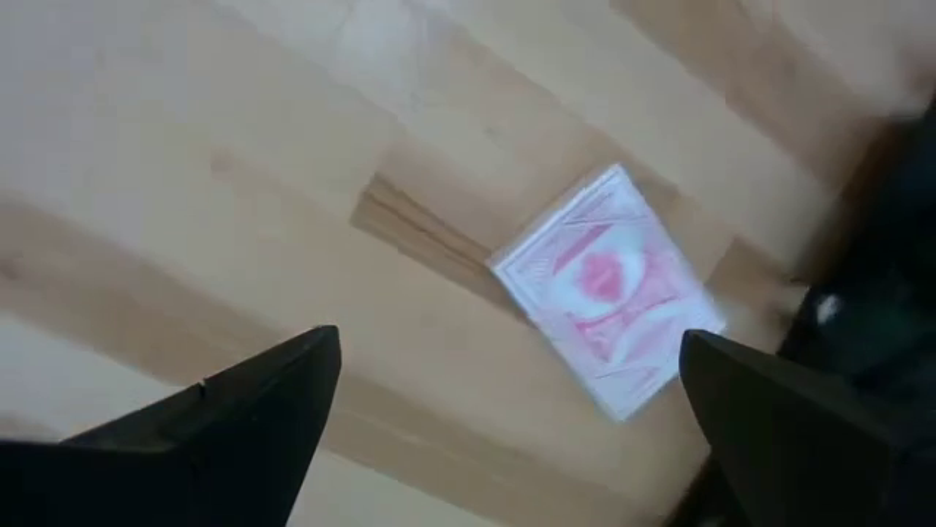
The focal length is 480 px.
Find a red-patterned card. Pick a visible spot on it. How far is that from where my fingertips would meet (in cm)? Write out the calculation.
Where the fingertips would meet: at (517, 347), depth ≈ 10.9 cm
Red-patterned card: at (600, 280), depth ≈ 19.4 cm
Ahead = object depth − fingertip depth = 19.4 − 10.9 = 8.5 cm
Right of the fingertips ≈ 4.2 cm
Down from the fingertips ≈ -1.3 cm
Straight-line distance = √(ahead² + right² + down²) = √(8.5² + 4.2² + (-1.3)²) = 9.6 cm
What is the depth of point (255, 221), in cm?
18.1
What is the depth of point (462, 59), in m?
0.185
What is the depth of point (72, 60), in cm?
16.2
